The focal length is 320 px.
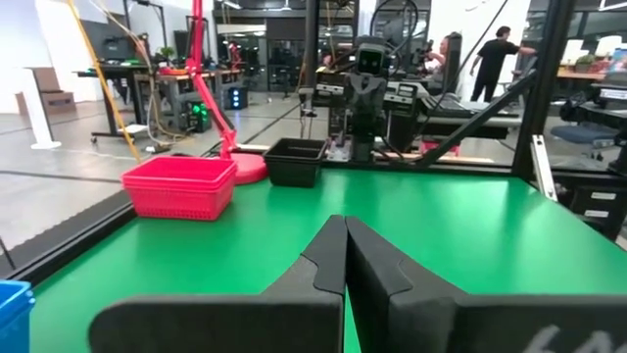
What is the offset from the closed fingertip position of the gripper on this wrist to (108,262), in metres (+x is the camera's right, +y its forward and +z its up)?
(-0.267, 0.279, -0.083)

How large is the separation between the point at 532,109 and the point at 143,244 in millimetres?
772

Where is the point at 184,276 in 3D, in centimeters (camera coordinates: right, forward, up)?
(-15.3, 36.7, -11.2)

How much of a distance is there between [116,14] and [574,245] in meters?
4.878

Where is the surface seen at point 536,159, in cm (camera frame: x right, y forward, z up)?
(45.8, 65.4, 4.2)

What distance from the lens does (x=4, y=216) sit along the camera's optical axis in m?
2.156

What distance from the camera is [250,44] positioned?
515.0cm

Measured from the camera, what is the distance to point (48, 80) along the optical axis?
455.9 cm

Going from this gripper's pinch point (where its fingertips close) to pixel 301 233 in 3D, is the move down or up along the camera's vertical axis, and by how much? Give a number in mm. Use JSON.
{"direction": "down", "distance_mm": 60}

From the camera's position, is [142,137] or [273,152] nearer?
[273,152]

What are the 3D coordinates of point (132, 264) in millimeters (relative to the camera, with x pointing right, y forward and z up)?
(-226, 387, -104)

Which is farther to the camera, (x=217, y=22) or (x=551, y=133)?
(x=217, y=22)

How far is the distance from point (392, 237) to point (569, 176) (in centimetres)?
51.8

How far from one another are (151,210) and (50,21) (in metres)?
5.464

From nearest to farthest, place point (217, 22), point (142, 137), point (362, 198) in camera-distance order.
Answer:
point (362, 198) < point (142, 137) < point (217, 22)

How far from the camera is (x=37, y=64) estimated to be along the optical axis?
4335 mm

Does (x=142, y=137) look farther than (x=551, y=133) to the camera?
Yes

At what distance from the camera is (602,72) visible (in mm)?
3746

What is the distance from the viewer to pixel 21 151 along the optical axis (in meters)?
3.507

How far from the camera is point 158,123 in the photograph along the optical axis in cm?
402.5

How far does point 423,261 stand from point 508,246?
0.136m

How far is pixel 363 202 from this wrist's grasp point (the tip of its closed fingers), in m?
0.465

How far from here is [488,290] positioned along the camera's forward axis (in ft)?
1.147

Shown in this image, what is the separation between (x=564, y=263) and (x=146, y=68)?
14.922ft

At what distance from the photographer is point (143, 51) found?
3.742m

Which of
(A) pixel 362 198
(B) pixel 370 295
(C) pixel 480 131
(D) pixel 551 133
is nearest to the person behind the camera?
(B) pixel 370 295

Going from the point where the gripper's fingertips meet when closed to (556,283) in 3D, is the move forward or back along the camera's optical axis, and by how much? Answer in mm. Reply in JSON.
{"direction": "forward", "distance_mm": 253}
